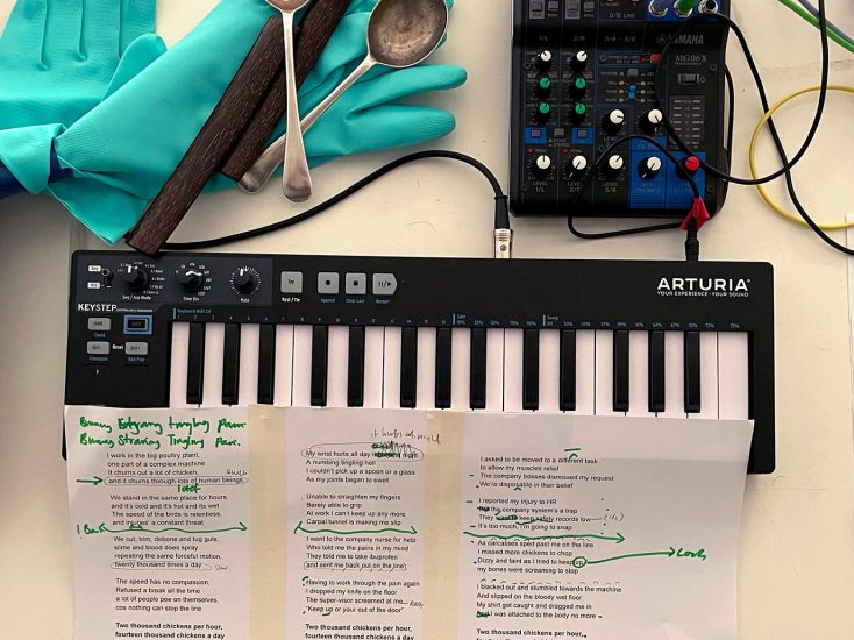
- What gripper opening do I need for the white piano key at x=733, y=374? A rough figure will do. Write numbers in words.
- two centimetres
